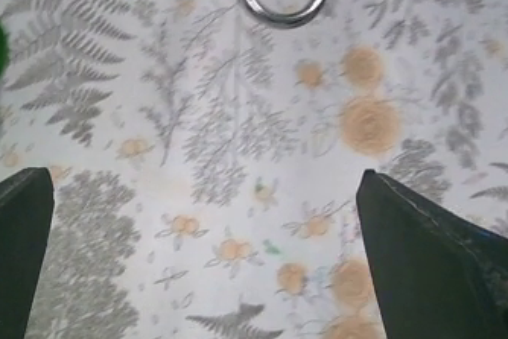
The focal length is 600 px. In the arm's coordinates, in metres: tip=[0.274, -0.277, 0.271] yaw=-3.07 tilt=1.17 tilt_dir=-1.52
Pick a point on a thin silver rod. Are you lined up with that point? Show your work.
Thin silver rod: at (285, 20)
Spot straight below the gripper: (192, 251)
Offset right in the image ≈ 0.065 m
Offset up in the image ≈ 0.161 m
Image right, in the arm's axes = (cos(yaw), sin(yaw)) = (cos(-3.07), sin(-3.07)) = (-0.997, -0.072)
Image up, in the arm's axes = (-sin(yaw), cos(yaw)) = (0.072, -0.997)
Move = offset right × image right + offset up × image up = 0.065 × (-0.997, -0.072) + 0.161 × (0.072, -0.997) = (-0.053, -0.165) m
Target = tip + move = (0.274, -0.277) + (-0.053, -0.165) = (0.221, -0.442) m
Length of the move = √((-0.053)² + (-0.165)²) = 0.173 m
Lined up (within 0.02 m)? 0.173 ≥ 0.02, so no
